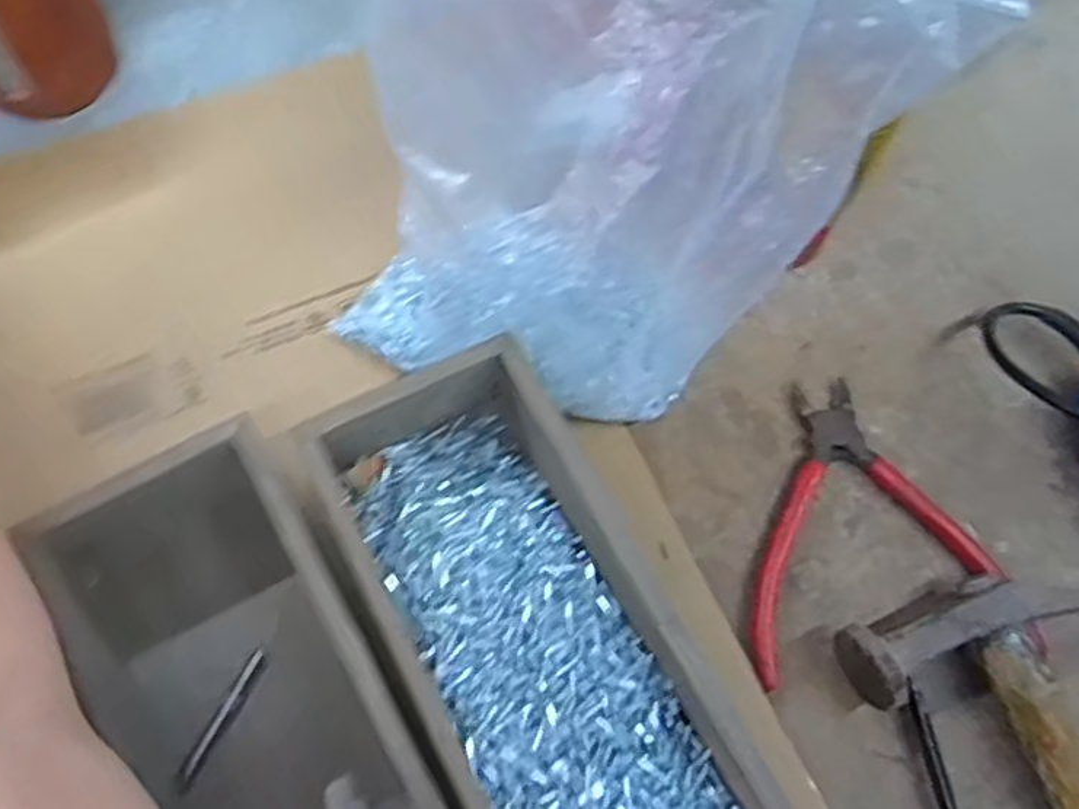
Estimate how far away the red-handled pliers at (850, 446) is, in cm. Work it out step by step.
Edges: (838, 377), (767, 691)
Actual size parallel to the image plane ~ 14.9 cm
Size in the image = sqrt((838 - 767)**2 + (691 - 377)**2) = 322 px
Focal length ~ 900 px
Distance from the camera = focal length * actual size / size in the image = 900 * 14.9 / 322 = 41.6 cm
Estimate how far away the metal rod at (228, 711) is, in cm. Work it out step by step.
Edges: (265, 650), (180, 787)
Actual size parallel to the image plane ~ 6.6 cm
Size in the image = sqrt((265 - 180)**2 + (787 - 650)**2) = 161 px
Distance from the camera = focal length * actual size / size in the image = 900 * 6.6 / 161 = 36.9 cm
